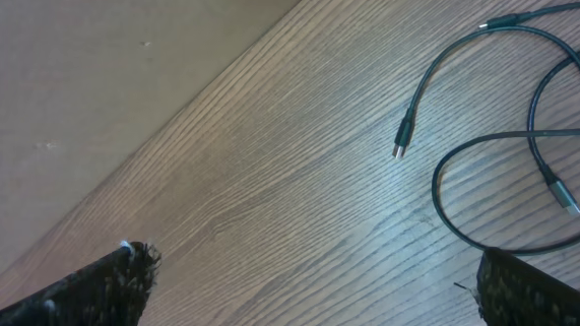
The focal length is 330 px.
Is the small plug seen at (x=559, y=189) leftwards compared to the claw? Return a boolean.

False

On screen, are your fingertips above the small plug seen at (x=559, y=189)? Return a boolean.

False.

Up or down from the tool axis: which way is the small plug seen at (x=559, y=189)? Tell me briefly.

Go down.

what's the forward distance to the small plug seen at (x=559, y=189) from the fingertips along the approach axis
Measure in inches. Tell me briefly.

Looks like 6.3 inches.

